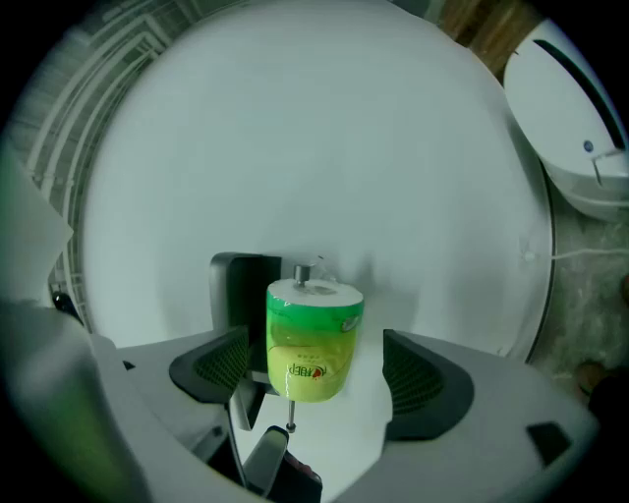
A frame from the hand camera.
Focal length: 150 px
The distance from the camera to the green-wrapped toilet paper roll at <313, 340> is 10 centimetres.
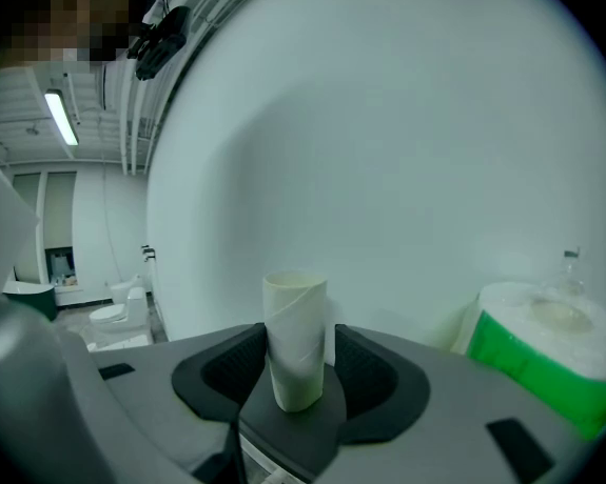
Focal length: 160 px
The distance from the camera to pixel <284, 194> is 16 centimetres.
